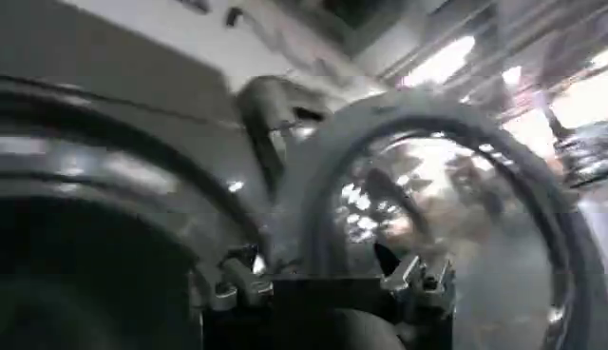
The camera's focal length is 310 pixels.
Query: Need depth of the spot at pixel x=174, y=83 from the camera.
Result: 52.2 cm
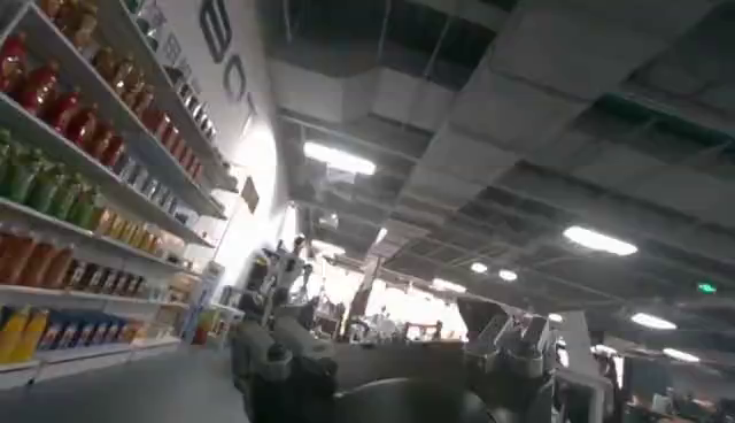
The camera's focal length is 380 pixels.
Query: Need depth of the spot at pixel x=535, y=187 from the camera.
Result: 516.5 cm
